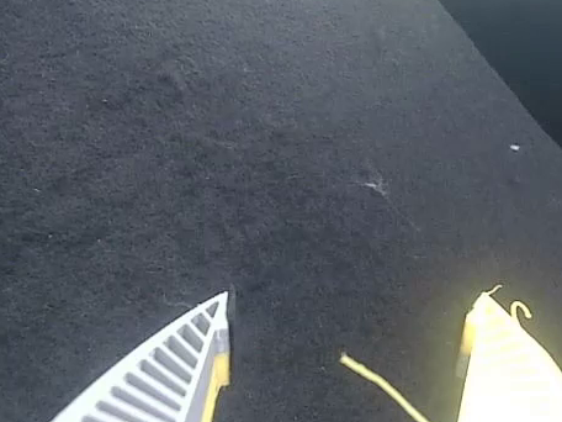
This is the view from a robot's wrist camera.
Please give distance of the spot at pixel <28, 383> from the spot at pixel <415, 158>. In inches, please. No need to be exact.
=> Roughly 9 inches.
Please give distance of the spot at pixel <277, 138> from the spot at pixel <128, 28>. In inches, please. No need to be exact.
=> Roughly 3 inches.
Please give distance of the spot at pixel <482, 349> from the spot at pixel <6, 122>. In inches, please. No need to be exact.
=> Roughly 8 inches.
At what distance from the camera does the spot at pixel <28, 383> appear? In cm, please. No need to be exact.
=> 17 centimeters from the camera.
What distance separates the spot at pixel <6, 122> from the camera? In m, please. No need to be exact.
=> It's roughly 0.22 meters from the lens.
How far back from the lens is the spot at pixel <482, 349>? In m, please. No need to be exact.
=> It's 0.11 meters away.
